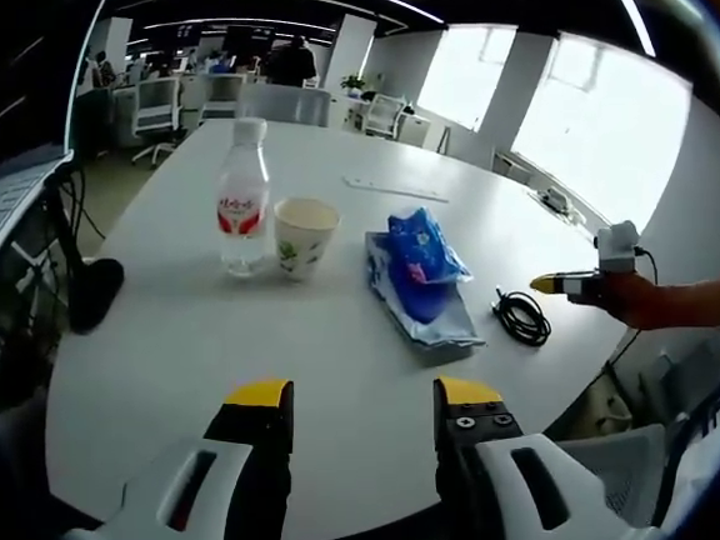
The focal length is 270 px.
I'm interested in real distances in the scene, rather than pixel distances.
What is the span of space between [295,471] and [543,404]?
303 mm

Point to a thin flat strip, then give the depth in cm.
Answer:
[394,186], 63.4 cm

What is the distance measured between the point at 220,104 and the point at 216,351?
8.696 feet

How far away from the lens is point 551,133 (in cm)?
197.3

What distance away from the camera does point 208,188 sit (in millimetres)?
416

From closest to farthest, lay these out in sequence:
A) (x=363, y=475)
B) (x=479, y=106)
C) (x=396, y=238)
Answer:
(x=363, y=475) < (x=396, y=238) < (x=479, y=106)

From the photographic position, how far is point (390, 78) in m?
4.43

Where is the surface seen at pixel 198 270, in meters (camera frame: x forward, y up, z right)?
(0.274, -0.001, -0.194)

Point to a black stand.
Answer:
(94, 289)

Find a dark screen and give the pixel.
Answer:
(19, 75)

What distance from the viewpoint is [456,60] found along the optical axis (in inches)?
118.13

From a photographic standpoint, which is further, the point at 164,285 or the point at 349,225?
the point at 349,225

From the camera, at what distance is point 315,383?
0.22 m

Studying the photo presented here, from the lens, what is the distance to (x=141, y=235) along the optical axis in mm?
282

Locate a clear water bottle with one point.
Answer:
(243, 200)

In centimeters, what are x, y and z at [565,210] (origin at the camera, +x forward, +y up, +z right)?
(134.7, 39.5, 137.9)

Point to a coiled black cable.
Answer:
(521, 316)

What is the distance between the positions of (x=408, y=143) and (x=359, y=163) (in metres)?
3.08

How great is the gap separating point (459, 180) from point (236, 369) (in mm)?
952

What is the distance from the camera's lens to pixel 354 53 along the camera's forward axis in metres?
4.36

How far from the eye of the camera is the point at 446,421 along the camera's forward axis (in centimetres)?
7.7

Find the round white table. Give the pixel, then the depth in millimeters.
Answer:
(169, 344), 197 millimeters

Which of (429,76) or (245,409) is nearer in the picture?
(245,409)
